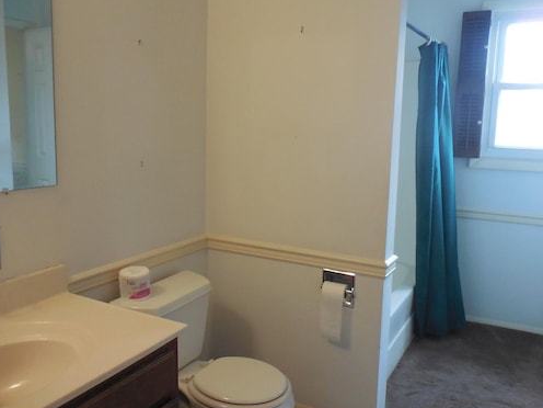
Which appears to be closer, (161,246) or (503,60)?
(161,246)

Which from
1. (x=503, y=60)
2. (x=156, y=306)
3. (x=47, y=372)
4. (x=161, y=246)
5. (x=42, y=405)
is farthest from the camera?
(x=503, y=60)

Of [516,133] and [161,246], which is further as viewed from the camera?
[516,133]

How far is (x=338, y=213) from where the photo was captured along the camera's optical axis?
2120 mm

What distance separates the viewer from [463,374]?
272cm

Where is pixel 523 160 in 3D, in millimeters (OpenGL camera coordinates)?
(1733, 297, -3153)

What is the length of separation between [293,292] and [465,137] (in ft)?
6.01

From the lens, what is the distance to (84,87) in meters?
1.68

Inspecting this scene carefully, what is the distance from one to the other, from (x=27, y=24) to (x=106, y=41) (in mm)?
317

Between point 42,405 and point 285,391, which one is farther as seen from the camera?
point 285,391

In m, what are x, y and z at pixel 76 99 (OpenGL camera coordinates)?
(-0.69, 0.37, -1.65)

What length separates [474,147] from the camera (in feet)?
10.6

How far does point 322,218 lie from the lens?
85.2 inches

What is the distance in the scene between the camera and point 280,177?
2233 mm

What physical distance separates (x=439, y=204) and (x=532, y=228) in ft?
2.40

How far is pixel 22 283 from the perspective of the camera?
152cm

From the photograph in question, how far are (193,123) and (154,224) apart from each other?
0.53 metres

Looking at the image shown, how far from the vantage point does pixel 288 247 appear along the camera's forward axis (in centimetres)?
226

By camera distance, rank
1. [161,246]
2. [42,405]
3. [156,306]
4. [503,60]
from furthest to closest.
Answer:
1. [503,60]
2. [161,246]
3. [156,306]
4. [42,405]

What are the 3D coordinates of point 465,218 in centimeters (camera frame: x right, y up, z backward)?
(141, -11, -336)

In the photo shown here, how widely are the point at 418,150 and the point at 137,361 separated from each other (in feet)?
7.33

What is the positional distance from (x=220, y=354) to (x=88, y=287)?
0.98 m

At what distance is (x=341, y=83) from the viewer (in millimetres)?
2033
